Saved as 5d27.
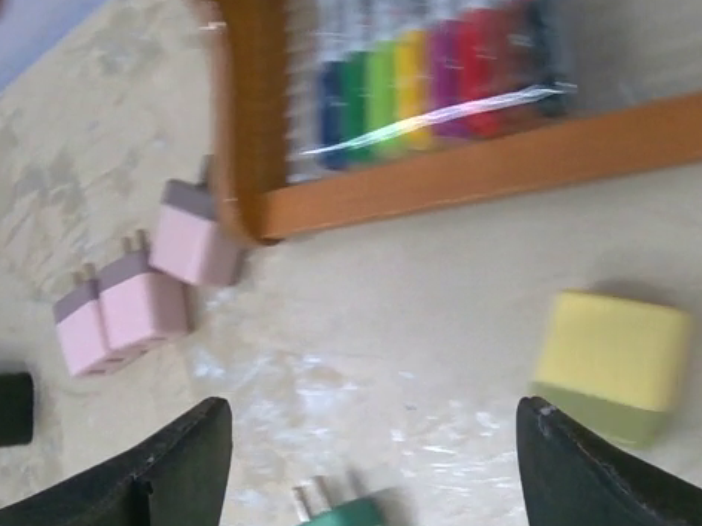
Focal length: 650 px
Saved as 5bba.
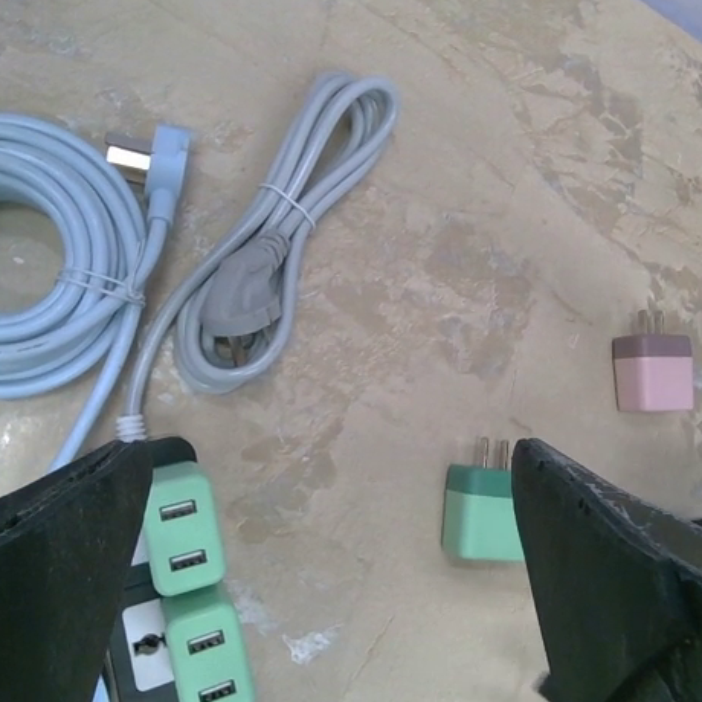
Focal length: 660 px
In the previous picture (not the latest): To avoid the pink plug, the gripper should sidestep right.
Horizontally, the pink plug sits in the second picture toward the right.
